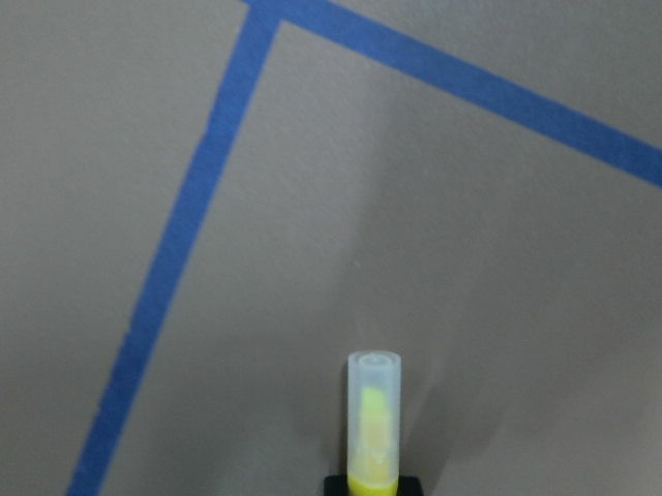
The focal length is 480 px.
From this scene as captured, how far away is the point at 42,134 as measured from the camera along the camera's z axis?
0.477 feet

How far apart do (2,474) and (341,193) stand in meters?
0.146

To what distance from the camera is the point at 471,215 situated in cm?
14.7

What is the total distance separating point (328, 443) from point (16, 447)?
0.338 feet

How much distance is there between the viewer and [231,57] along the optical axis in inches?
5.60

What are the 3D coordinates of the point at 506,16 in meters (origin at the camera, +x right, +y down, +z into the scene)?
(0.052, -0.068, 0.140)

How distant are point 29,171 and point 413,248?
12.1 centimetres

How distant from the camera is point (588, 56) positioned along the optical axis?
0.141 m

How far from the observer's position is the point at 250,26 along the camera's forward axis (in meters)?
0.141

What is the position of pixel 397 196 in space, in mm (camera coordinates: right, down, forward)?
(20, -15, 146)

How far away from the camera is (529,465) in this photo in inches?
6.11

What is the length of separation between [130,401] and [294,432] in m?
0.054

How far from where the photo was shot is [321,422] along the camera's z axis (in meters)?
0.154

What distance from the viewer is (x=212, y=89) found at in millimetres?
143

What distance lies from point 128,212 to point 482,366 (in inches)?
4.76

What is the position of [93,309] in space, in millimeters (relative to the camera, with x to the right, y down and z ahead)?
(-75, 20, 151)

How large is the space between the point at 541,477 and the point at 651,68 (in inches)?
5.22

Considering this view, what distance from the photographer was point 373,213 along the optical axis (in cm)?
14.7
